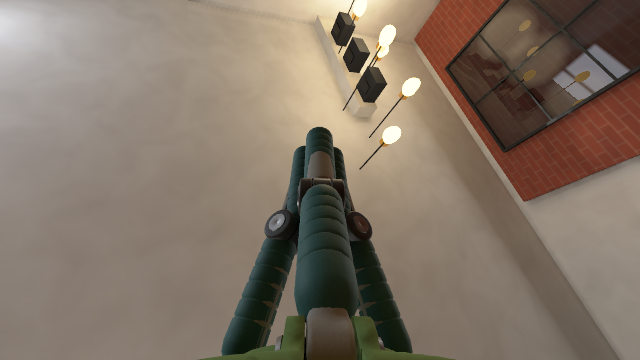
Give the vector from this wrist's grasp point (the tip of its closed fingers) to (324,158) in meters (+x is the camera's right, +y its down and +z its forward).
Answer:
(0.003, 0.001, -0.025)

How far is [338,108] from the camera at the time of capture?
293.7cm

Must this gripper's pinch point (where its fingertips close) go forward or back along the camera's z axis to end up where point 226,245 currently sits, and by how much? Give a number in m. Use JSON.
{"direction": "forward", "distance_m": 1.644}

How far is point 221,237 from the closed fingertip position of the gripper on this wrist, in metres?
1.850

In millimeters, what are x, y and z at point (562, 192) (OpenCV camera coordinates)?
(2743, 141, 2831)

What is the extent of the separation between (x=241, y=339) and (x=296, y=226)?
4.1 cm

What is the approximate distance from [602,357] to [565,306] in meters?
0.496

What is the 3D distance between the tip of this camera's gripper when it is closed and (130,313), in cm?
184.7

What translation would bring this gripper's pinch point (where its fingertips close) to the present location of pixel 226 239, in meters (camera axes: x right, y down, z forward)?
(-0.670, 0.437, 1.664)

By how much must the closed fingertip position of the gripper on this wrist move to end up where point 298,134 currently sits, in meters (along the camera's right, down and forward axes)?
(-0.216, -0.448, 2.391)

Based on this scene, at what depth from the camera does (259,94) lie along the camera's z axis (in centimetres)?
260.4

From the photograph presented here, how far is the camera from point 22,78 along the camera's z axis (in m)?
1.848

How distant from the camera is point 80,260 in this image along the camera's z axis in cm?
145.8

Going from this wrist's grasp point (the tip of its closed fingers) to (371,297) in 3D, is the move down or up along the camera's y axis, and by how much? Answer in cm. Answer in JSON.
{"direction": "down", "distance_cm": 5.1}

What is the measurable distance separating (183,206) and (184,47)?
1.769m

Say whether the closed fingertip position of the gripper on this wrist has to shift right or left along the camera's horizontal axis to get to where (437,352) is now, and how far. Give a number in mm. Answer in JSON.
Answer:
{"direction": "right", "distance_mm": 905}

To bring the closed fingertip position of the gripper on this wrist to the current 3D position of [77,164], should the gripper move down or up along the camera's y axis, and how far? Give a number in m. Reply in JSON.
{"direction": "up", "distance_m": 0.095}

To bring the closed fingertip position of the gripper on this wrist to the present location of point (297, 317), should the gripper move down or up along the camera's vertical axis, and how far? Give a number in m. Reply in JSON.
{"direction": "down", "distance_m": 0.035}

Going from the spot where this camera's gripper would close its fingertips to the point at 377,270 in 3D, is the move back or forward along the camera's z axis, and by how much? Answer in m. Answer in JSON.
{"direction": "back", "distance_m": 0.037}

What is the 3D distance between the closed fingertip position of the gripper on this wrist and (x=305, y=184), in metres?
0.046
